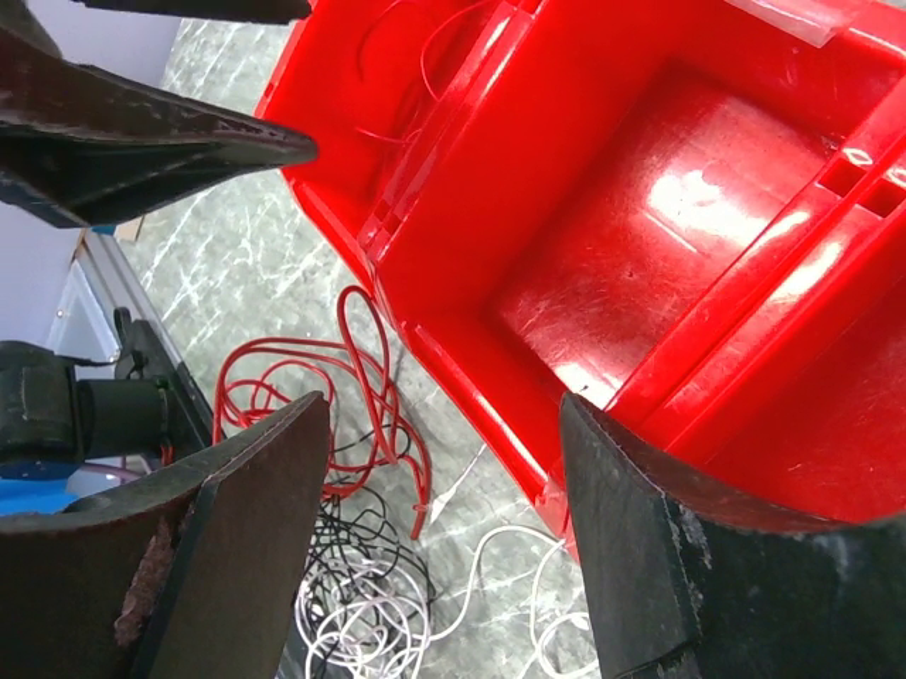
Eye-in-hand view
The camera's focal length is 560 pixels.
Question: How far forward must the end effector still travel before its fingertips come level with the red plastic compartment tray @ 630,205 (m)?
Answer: Roughly 0.112 m.

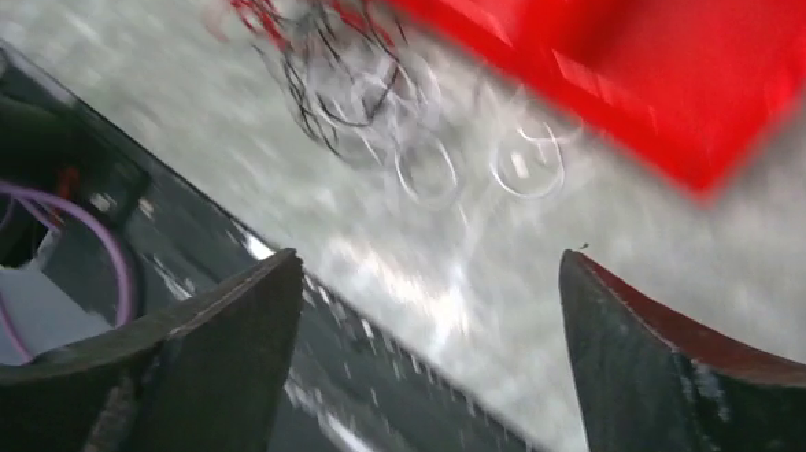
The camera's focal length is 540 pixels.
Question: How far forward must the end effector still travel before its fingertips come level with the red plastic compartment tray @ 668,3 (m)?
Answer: Roughly 0.207 m.

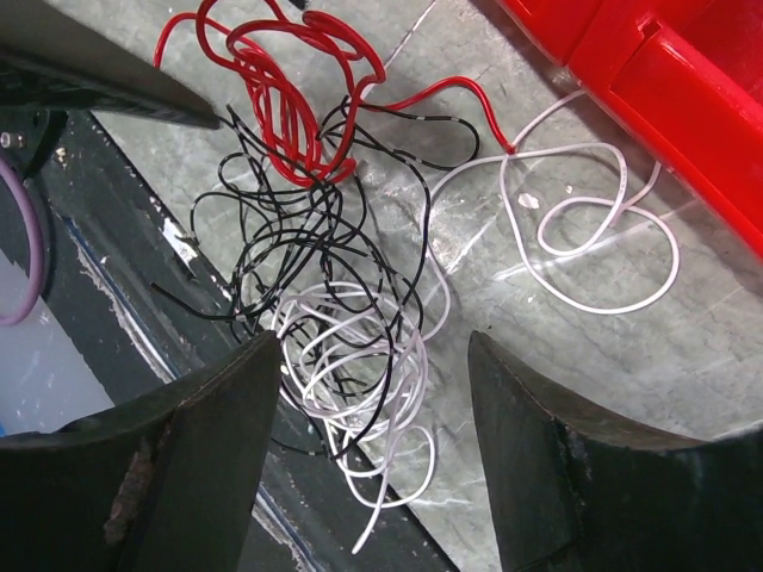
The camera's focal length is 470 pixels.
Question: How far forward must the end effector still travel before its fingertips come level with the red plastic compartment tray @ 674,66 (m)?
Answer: Roughly 0.038 m.

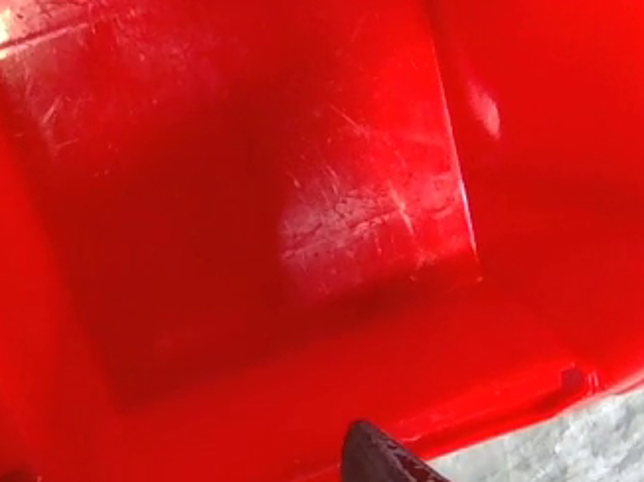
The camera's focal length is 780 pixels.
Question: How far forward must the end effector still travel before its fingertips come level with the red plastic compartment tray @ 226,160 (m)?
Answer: Roughly 0.062 m.

